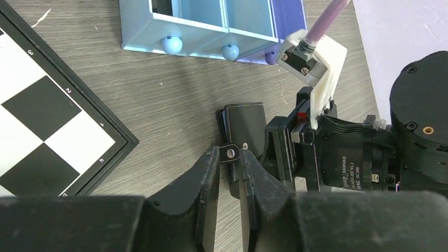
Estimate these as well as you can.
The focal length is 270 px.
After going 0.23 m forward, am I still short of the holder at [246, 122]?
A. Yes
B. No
B
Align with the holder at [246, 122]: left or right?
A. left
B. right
B
